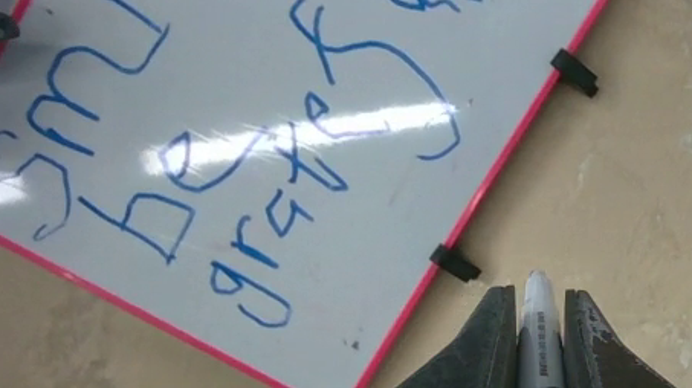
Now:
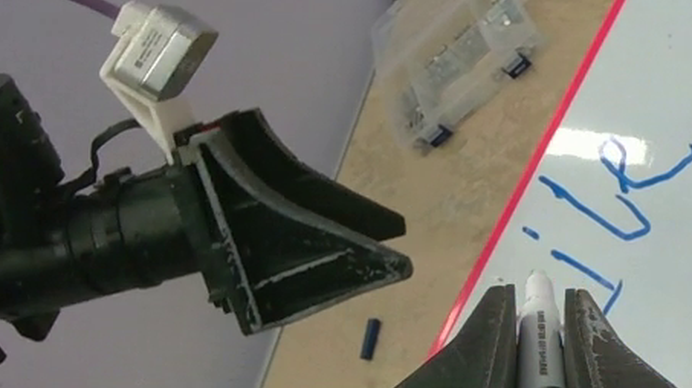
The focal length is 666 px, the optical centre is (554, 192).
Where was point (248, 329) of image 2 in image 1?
out of view
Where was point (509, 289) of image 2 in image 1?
moved
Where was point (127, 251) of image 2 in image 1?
moved
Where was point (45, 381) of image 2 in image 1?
out of view
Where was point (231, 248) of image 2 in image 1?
out of view
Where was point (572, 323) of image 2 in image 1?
on the gripper
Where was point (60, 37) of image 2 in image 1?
out of view
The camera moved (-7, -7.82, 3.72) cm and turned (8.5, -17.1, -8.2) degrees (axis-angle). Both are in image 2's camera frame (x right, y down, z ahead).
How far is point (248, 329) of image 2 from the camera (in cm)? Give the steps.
Same point in image 1: out of view, so can't triangulate
Estimated depth ≈ 32.0 cm
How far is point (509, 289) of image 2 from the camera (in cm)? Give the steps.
Same point in image 1: it moved, so can't triangulate
Estimated depth ≈ 14.5 cm
